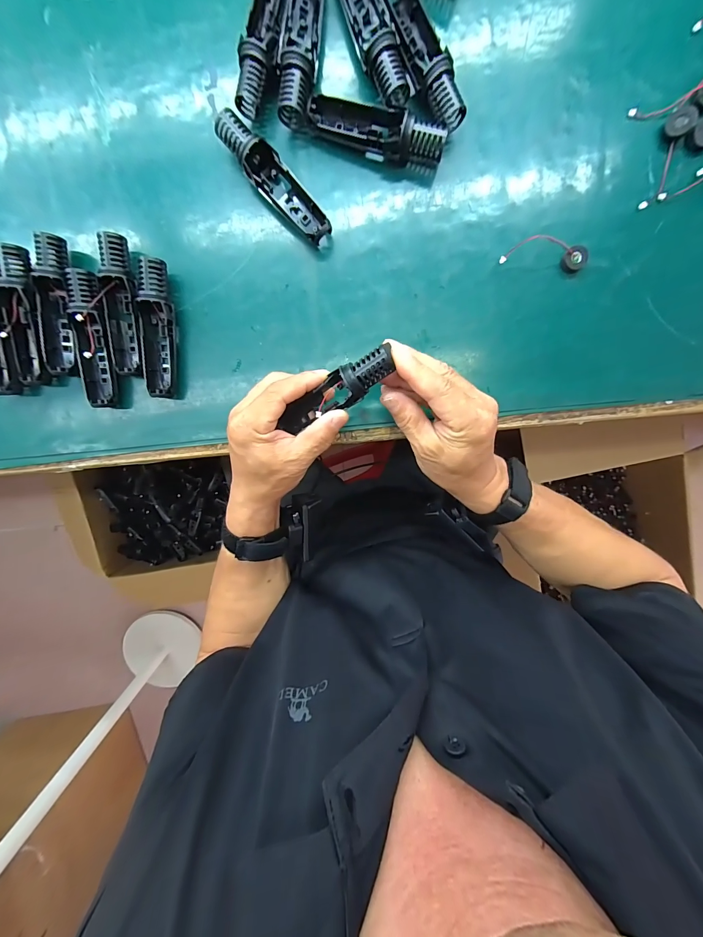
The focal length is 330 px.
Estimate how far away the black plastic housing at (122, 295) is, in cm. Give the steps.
Opposite edges: (109, 231), (128, 376)
Physical span ~ 13.8 cm
Span in the image = sqrt((128 - 109)**2 + (376 - 231)**2) = 146 px
Distance = focal length * physical span / span in the image = 330 * 13.8 / 146 = 31.2 cm
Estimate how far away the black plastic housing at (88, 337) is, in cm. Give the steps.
Opposite edges: (75, 267), (103, 408)
Physical span ~ 13.7 cm
Span in the image = sqrt((103 - 75)**2 + (408 - 267)**2) = 144 px
Distance = focal length * physical span / span in the image = 330 * 13.7 / 144 = 31.4 cm
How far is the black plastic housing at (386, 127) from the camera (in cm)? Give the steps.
Opposite edges: (307, 120), (445, 146)
Physical span ~ 12.2 cm
Span in the image = sqrt((445 - 307)**2 + (146 - 120)**2) = 140 px
Distance = focal length * physical span / span in the image = 330 * 12.2 / 140 = 28.8 cm
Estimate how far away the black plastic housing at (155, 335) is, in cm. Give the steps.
Opposite edges: (149, 257), (165, 398)
Physical span ~ 13.6 cm
Span in the image = sqrt((165 - 149)**2 + (398 - 257)**2) = 142 px
Distance = focal length * physical span / span in the image = 330 * 13.6 / 142 = 31.6 cm
